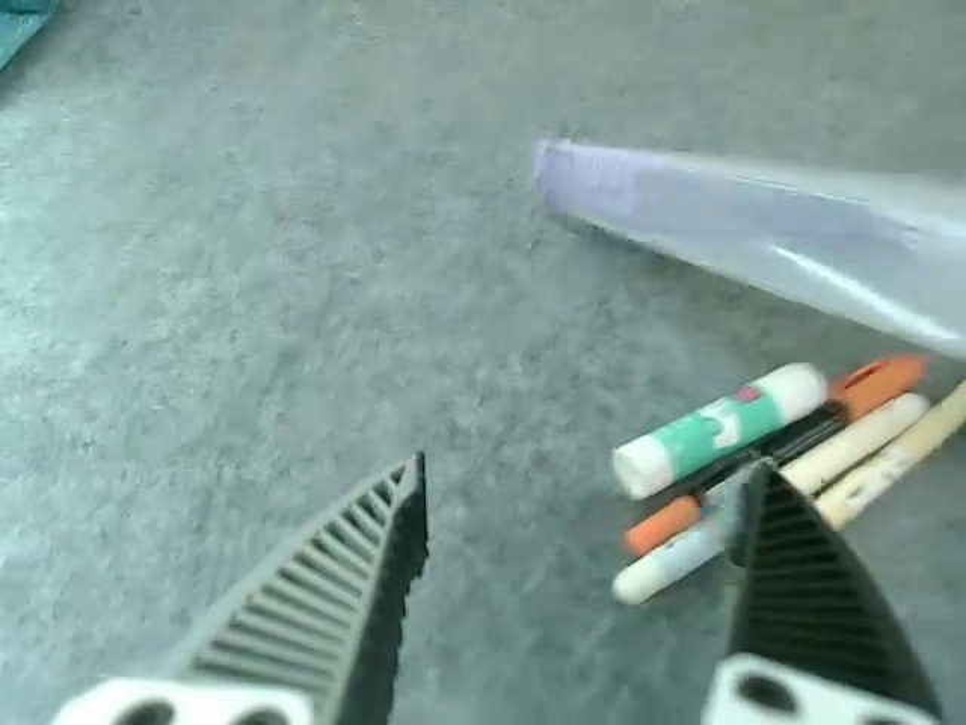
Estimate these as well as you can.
approx. length of the glue stick: 0.088m
required jaw opening for the glue stick: 0.018m
the white pen near (846, 450) z distance from camera: 0.243m
the pale yellow pen near (913, 444) z-depth: 0.248m
